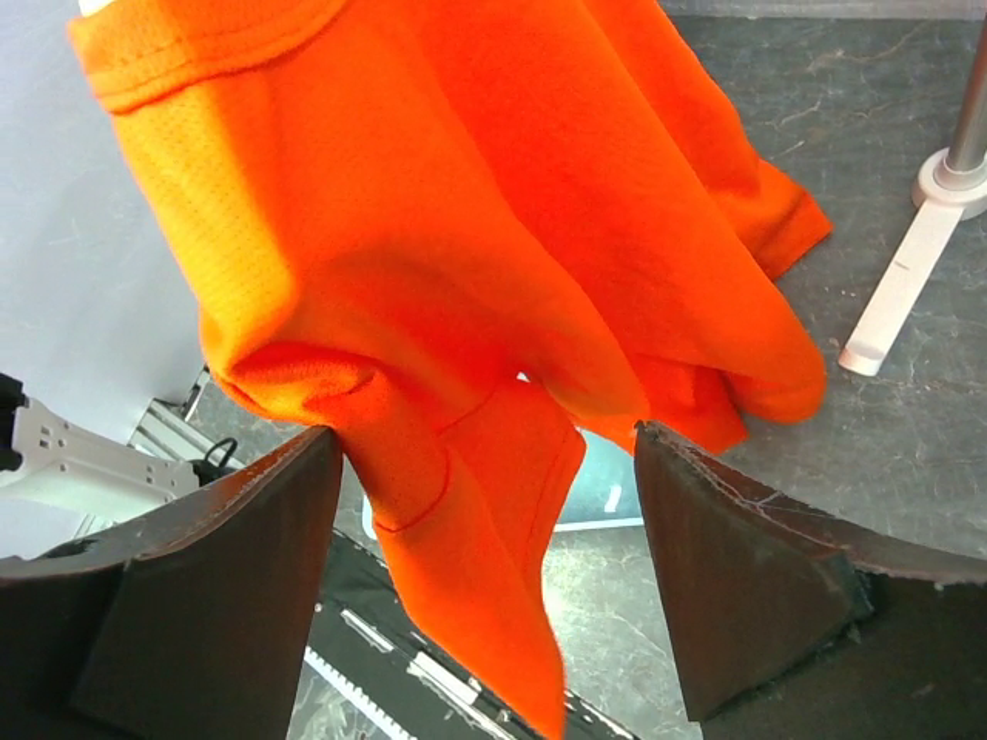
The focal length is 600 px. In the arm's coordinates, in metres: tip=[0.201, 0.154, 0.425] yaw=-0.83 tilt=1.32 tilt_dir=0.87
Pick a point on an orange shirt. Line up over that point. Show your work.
Orange shirt: at (395, 181)
Going straight down, the gripper lands at: (708, 571)
Error right in the image ≈ 0.001 m
Error up in the image ≈ 0.044 m
Image right, in the arm's axes = (cos(yaw), sin(yaw)) = (cos(-0.83), sin(-0.83)) = (0.675, -0.738)
Image up, in the arm's axes = (-sin(yaw), cos(yaw)) = (0.738, 0.675)
Move = error right · image right + error up · image up = 0.001 · (0.675, -0.738) + 0.044 · (0.738, 0.675) = (0.033, 0.029) m
Goal = tip + move = (0.201, 0.154) + (0.033, 0.029) = (0.234, 0.183) m
Distance to move = √(0.033² + 0.029²) = 0.044 m
Lined up before the move (within 0.02 m)? 0.044 ≥ 0.02, so no
